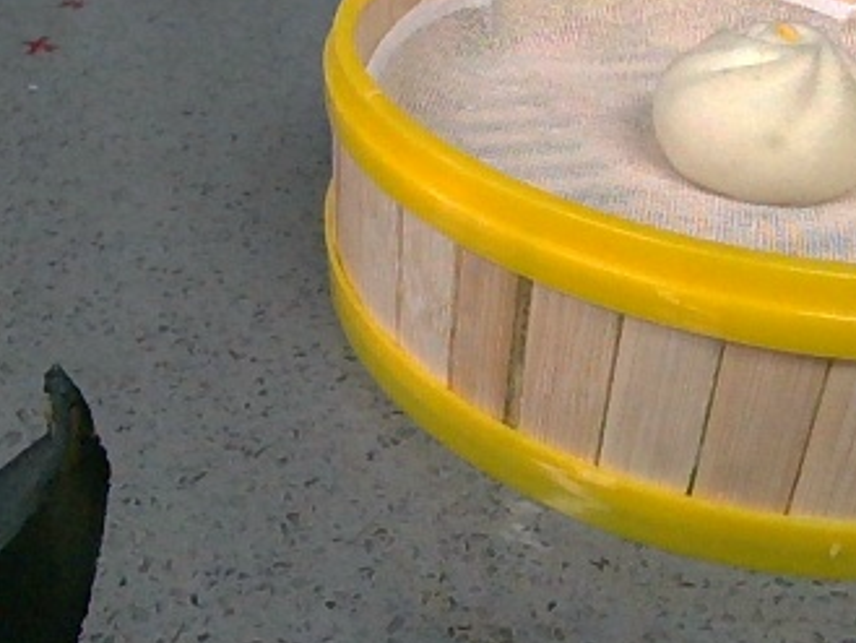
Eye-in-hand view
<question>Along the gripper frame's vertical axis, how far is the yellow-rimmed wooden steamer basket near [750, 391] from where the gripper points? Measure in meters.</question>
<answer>Down: 0.042 meters</answer>
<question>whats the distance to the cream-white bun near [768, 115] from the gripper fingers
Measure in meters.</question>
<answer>About 0.173 meters</answer>
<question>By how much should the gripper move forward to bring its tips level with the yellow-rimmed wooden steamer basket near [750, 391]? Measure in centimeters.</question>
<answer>About 6.3 centimeters</answer>
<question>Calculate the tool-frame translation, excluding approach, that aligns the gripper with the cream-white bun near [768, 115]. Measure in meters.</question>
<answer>Right: 0.072 meters, then down: 0.030 meters</answer>
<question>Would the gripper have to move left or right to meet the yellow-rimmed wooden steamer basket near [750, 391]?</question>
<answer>Right</answer>
